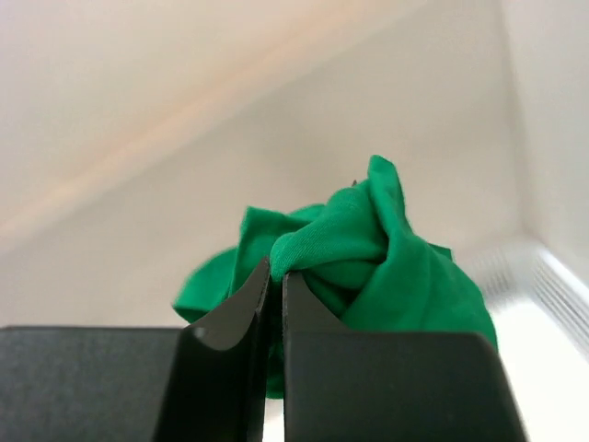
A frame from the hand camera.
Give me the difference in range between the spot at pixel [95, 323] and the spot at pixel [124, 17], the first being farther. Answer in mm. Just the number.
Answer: 195
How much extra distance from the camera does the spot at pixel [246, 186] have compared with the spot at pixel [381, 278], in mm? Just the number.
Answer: 369
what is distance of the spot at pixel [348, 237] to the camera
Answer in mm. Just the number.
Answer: 133
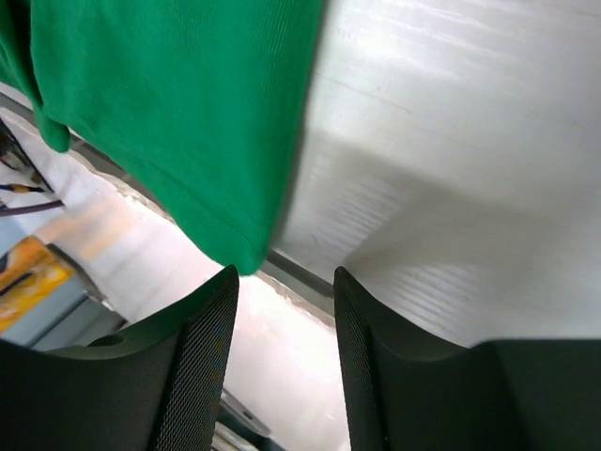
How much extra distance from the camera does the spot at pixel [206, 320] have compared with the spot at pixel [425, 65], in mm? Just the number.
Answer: 23
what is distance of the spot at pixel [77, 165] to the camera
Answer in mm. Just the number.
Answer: 242
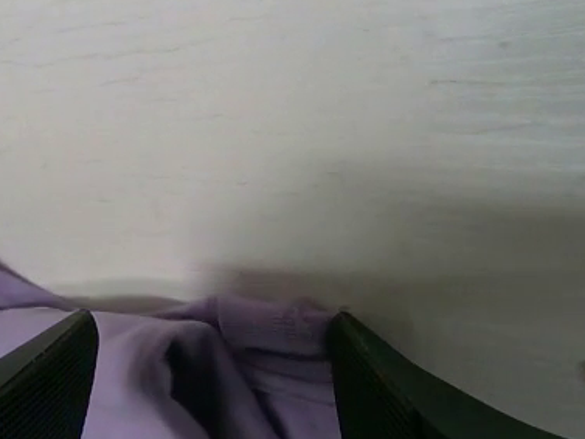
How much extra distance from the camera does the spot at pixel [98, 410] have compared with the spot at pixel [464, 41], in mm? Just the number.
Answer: 66
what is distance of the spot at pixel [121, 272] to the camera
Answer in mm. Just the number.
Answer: 196
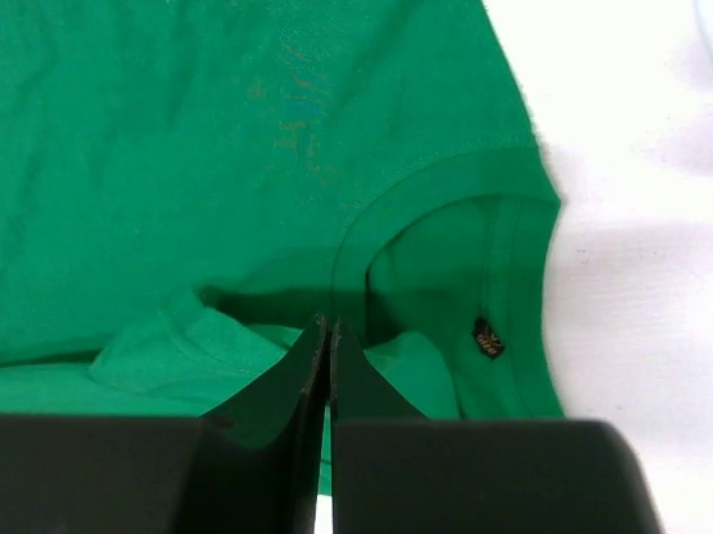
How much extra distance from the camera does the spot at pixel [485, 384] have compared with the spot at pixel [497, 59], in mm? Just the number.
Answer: 52
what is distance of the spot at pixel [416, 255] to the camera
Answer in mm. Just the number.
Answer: 231
